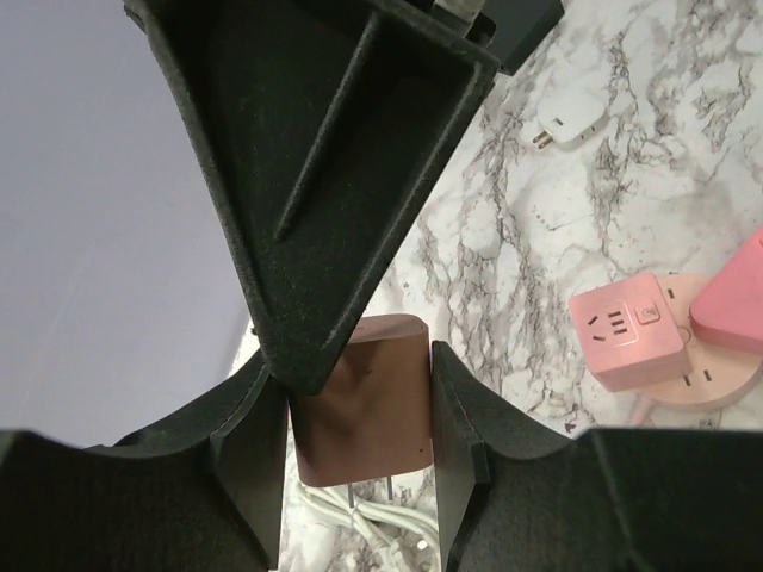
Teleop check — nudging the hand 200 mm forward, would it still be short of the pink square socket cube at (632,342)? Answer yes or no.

no

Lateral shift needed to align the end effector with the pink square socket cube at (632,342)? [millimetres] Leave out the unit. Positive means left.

-167

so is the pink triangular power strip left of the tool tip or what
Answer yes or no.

no

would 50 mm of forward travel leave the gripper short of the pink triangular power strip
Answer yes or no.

yes

